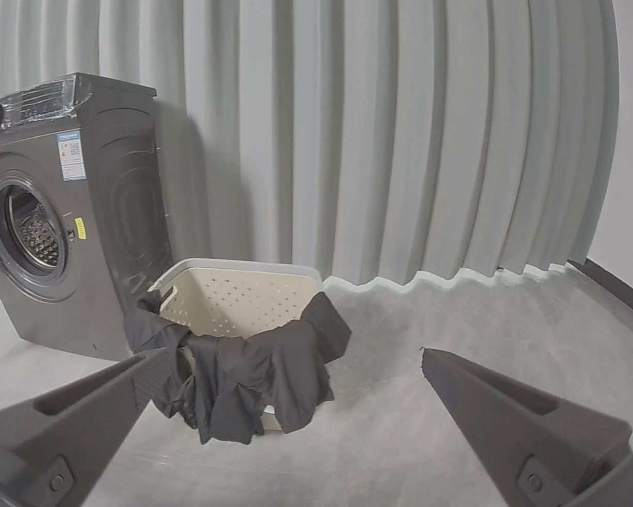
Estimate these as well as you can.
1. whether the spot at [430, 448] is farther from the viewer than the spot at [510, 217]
No
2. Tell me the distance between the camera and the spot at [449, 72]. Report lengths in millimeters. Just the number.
850
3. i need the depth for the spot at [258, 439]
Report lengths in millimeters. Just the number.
596
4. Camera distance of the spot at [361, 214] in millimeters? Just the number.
1051
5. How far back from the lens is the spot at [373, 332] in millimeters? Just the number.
972
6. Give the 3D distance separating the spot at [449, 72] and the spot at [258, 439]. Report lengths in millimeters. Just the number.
1352
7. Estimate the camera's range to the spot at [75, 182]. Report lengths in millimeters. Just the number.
454
